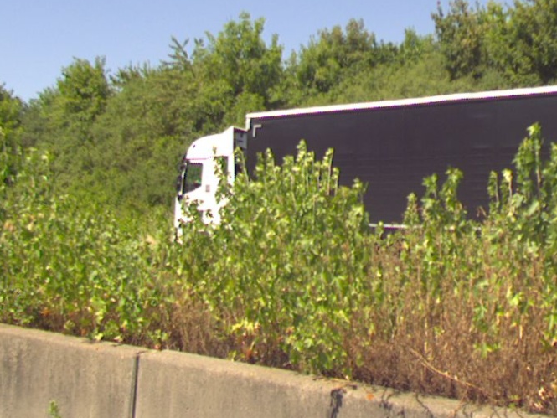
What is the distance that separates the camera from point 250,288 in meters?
5.06

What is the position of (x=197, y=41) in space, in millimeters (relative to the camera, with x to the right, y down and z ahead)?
(-4306, -8839, 45640)

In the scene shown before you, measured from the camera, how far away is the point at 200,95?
41818mm

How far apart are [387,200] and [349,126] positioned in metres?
15.2

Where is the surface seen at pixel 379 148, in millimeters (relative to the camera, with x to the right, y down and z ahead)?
(2143, -1250, 17589)

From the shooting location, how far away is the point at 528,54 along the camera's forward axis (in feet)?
101

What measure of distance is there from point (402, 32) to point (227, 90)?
11828 millimetres

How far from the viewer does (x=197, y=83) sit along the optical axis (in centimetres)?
4462

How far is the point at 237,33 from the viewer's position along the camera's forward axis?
4387 cm

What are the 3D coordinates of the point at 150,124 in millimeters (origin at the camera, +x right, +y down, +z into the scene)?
(-6626, -4319, 44338)

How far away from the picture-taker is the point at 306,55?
49676mm

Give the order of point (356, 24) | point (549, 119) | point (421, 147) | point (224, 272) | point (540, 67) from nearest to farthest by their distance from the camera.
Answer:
1. point (549, 119)
2. point (224, 272)
3. point (421, 147)
4. point (540, 67)
5. point (356, 24)

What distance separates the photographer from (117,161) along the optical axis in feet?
148

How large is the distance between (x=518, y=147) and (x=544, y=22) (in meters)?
29.2

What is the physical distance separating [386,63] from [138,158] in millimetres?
14023

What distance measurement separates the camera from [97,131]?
49.1 meters

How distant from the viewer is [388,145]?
1746 cm

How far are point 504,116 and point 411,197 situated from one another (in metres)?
11.5

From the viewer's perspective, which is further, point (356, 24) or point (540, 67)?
point (356, 24)

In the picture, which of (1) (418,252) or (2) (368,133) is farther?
(2) (368,133)

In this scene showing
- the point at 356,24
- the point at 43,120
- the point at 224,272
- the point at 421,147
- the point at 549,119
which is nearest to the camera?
the point at 549,119

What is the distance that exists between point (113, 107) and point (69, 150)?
356 cm

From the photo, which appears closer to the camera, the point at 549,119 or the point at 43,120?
the point at 549,119
